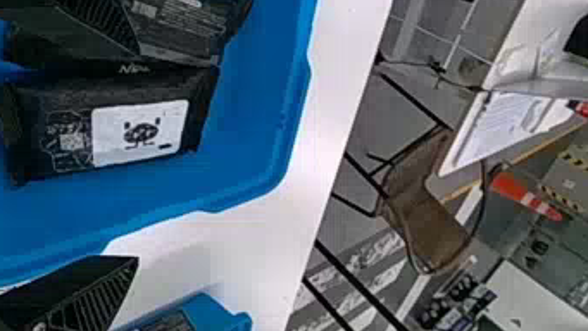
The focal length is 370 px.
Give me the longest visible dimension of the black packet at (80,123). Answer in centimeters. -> 14.1 centimeters
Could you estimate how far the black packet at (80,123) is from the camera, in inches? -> 9.6 inches
